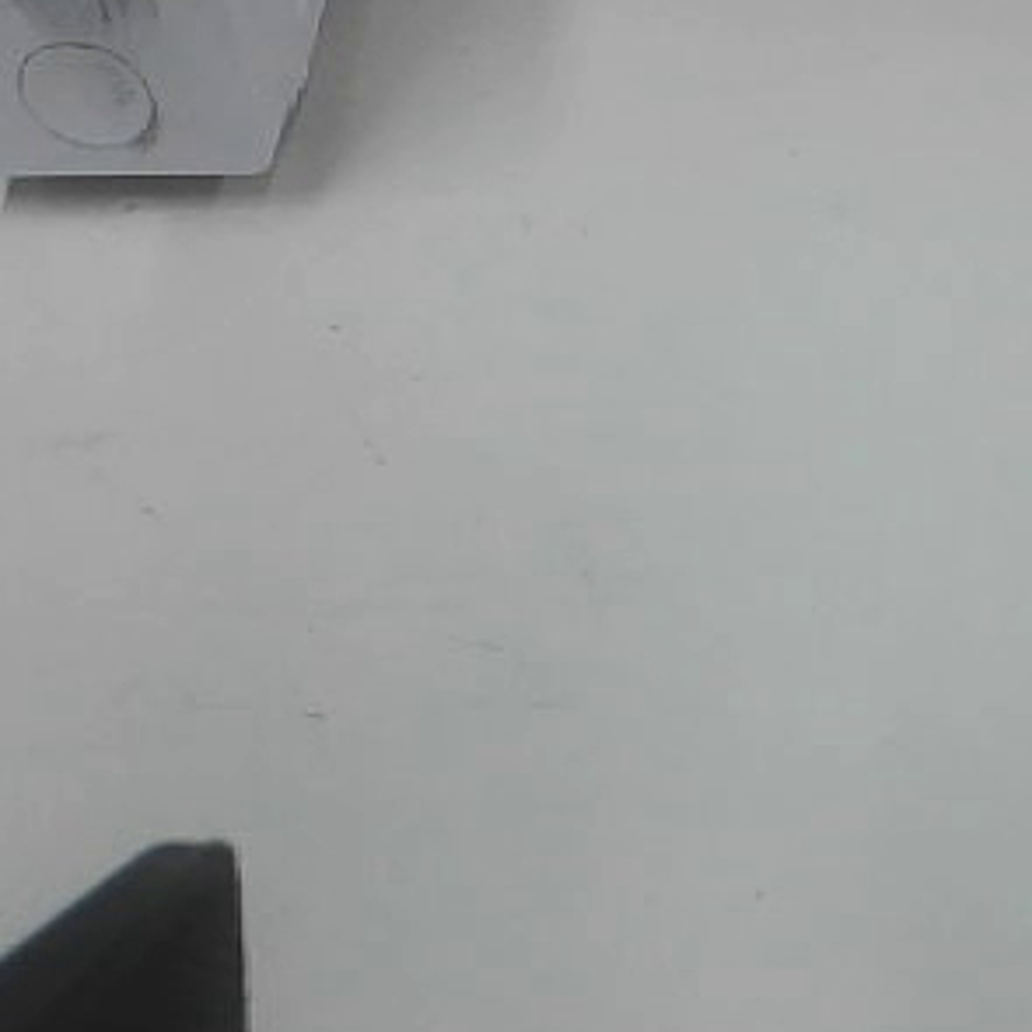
depth reading for the round button at <82, 89>: 19 inches
